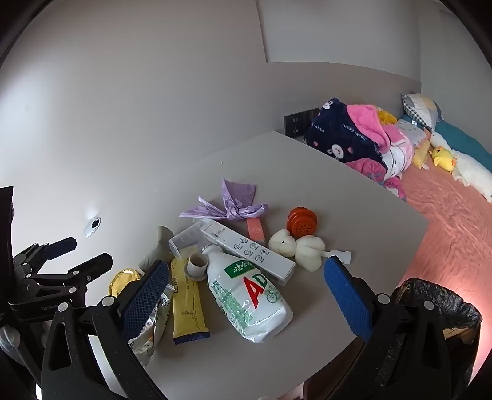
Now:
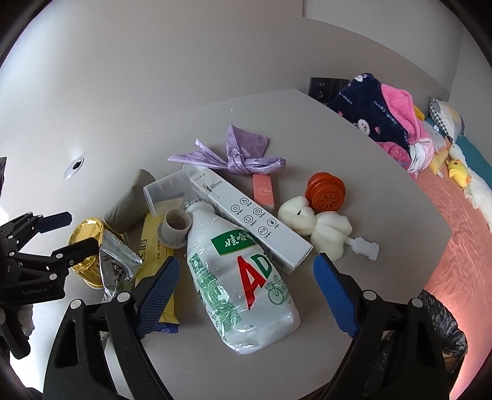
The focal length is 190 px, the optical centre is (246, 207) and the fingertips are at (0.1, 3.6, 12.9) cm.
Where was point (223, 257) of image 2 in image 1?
[233, 279]
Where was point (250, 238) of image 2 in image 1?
[250, 264]
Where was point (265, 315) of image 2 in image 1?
[267, 311]
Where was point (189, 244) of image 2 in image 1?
[209, 275]
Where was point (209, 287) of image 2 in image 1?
[228, 301]
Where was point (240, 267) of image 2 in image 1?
[246, 284]
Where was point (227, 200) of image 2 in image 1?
[230, 241]
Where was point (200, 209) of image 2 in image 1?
[213, 250]
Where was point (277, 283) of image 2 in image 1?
[272, 290]
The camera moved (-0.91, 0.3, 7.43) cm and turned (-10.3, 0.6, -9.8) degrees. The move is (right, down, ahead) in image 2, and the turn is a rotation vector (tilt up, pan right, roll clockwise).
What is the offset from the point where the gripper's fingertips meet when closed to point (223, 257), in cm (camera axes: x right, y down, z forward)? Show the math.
Same point in image 1: (233, 279)
Lens distortion: too large to triangulate
Depth ≈ 13.4 cm
Right of the camera = (x - centre x) · depth / focal length = (223 - 246) · 13.4 / 190 = -1.6 cm
Down from the camera = (y - centre y) · depth / focal length = (257 - 207) · 13.4 / 190 = 3.5 cm
Offset = (right, down, depth) - fingertips = (-1.6, 3.5, 13.4) - (0.1, 3.6, 12.9) = (-1.7, -0.1, 0.5) cm
Is that point where the fingertips would close? yes
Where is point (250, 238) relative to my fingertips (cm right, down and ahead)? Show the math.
Same point in image 1: (250, 264)
Lens distortion: too large to triangulate
Depth ≈ 15.2 cm
Right of the camera = (x - centre x) · depth / focal length = (250 - 246) · 15.2 / 190 = 0.3 cm
Down from the camera = (y - centre y) · depth / focal length = (238 - 207) · 15.2 / 190 = 2.5 cm
Offset = (right, down, depth) - fingertips = (0.3, 2.5, 15.2) - (0.1, 3.6, 12.9) = (0.2, -1.1, 2.3) cm
Is that point where the fingertips would close? no
